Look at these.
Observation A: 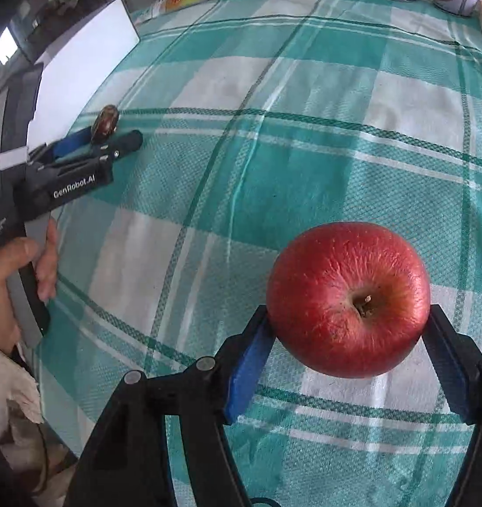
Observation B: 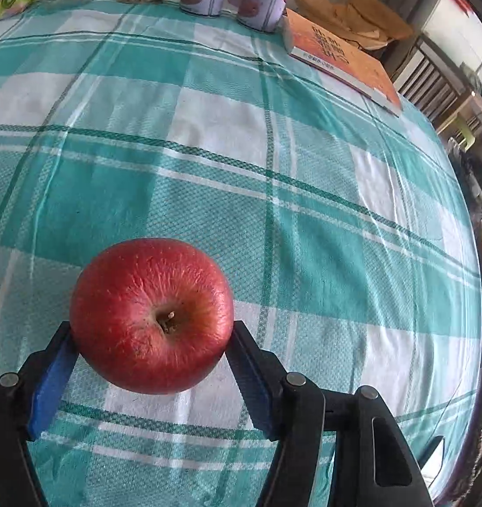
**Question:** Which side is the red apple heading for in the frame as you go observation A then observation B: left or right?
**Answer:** Left

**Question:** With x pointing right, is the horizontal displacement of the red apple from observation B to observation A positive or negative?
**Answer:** Positive

